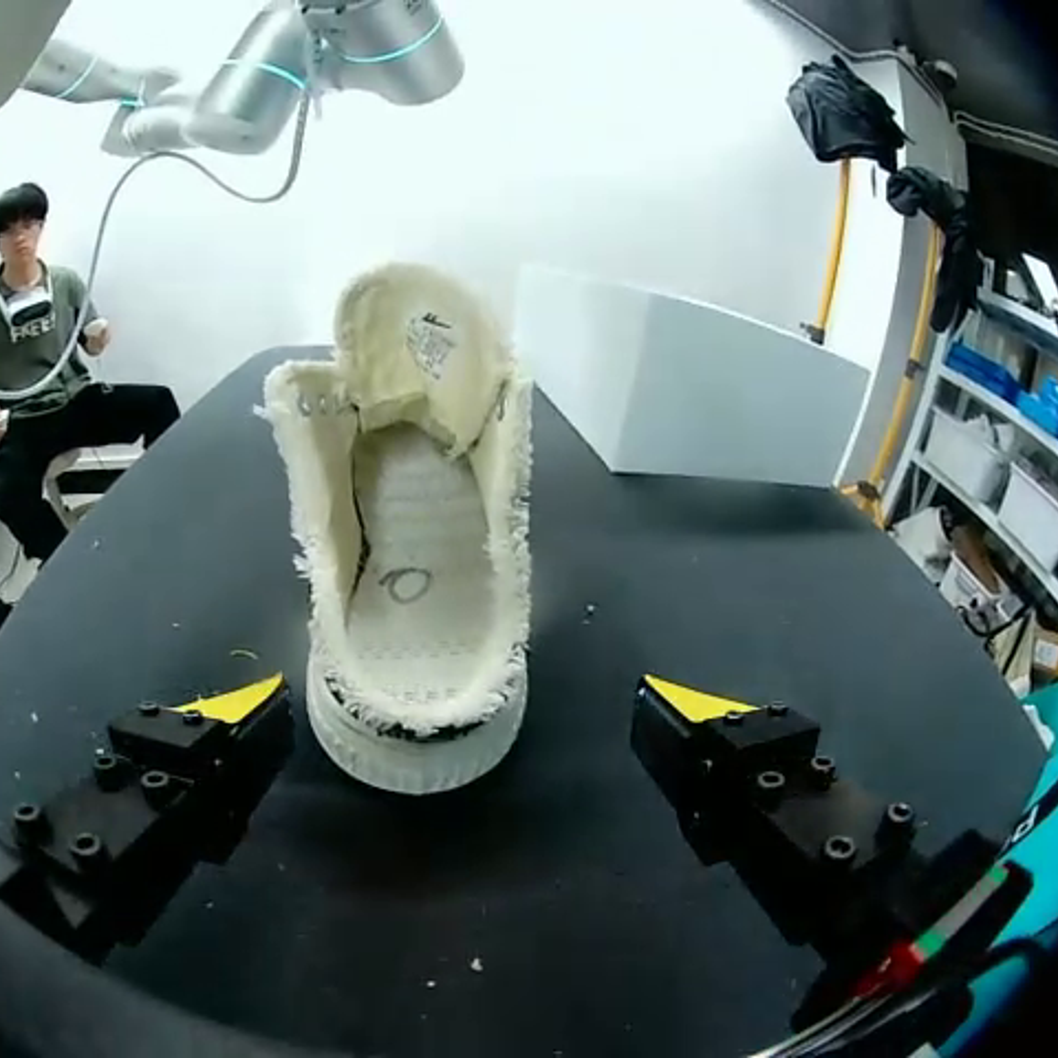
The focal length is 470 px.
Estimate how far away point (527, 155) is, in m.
1.112
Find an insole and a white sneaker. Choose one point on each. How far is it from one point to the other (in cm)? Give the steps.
Insole: pixel (417, 611), depth ≈ 18.9 cm
White sneaker: pixel (400, 430), depth ≈ 25.0 cm
Gap in the image plane ≈ 8.9 cm
Depth gap = 25.0 - 18.9 = 6.1 cm
Straight-line distance = √(gap in the image plane² + depth gap²) = √(8.9² + 6.1²) = 10.8 cm
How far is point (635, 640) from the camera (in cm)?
20.1
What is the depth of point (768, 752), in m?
0.064
